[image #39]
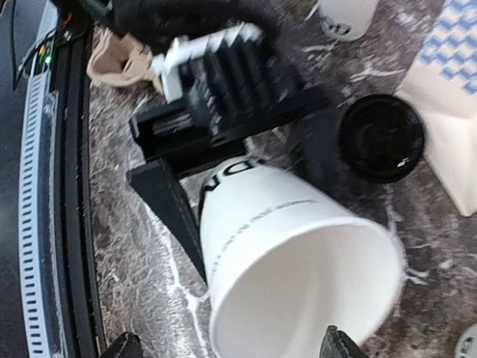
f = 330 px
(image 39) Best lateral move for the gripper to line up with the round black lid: right.
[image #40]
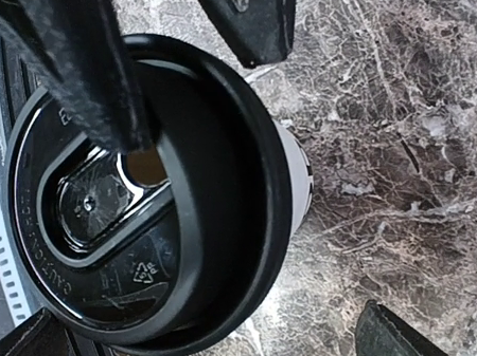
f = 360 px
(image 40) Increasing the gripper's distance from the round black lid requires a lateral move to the right.
